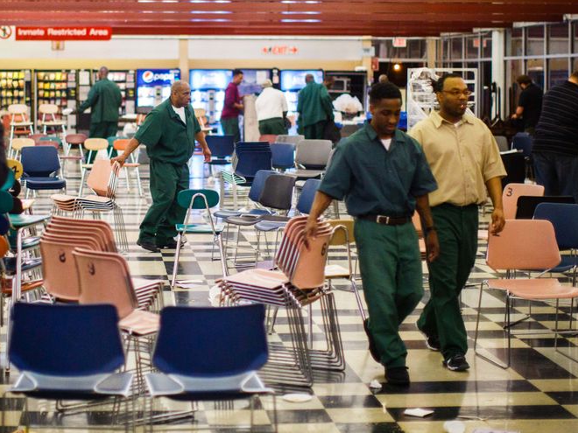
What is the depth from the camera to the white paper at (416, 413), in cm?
477.7
